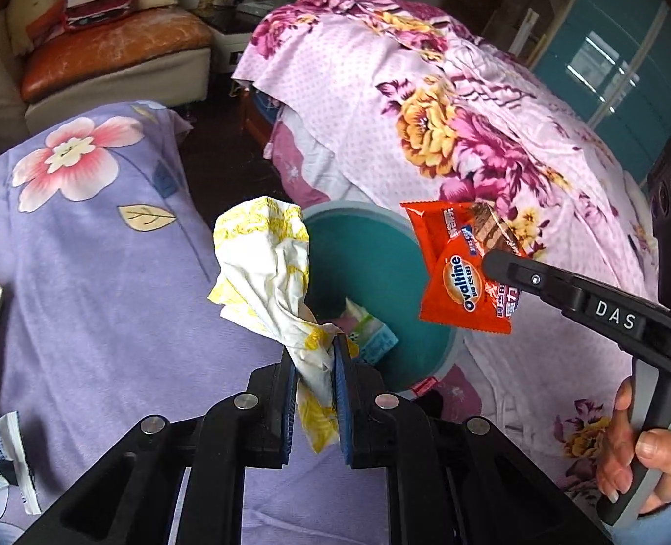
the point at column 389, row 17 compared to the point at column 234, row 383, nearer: The point at column 234, row 383.
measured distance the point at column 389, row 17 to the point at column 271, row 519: 76 cm.
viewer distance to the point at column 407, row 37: 42 cm.
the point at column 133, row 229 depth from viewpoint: 19 cm.
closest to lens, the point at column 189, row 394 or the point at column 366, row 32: The point at column 189, row 394.
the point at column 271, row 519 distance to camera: 13 cm.
